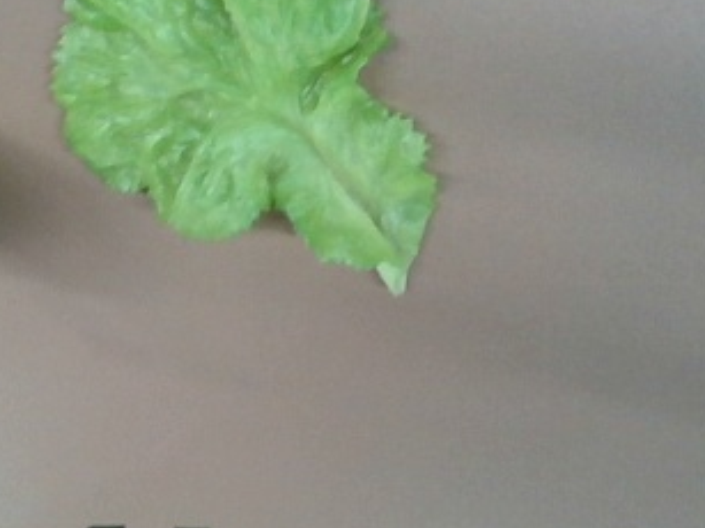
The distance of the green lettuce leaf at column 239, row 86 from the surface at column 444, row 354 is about 14 cm.
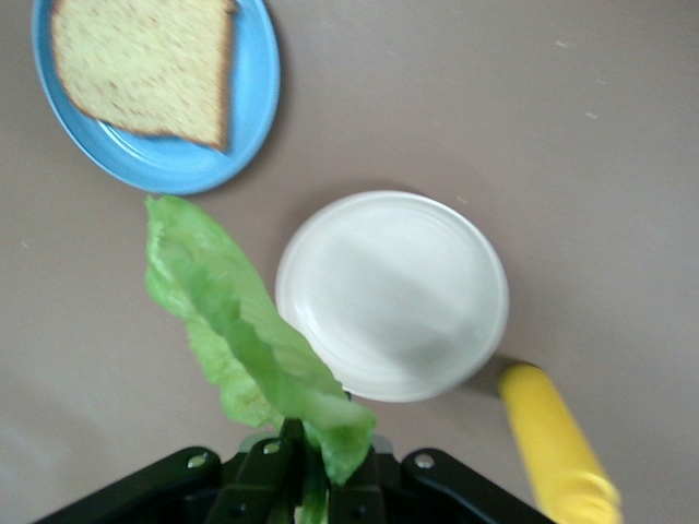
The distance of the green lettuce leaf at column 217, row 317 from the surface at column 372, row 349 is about 29 cm.
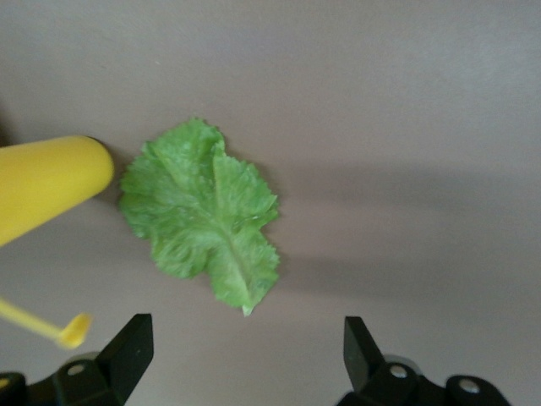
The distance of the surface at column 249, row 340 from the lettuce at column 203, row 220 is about 13 cm.
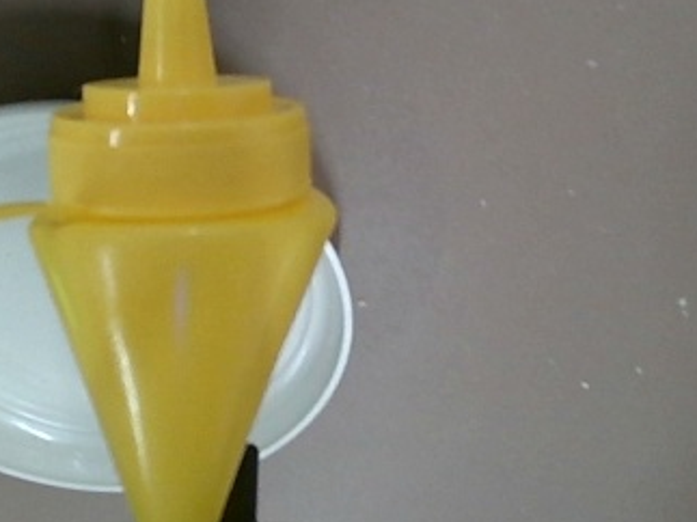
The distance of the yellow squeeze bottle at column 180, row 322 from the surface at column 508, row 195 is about 23 cm.
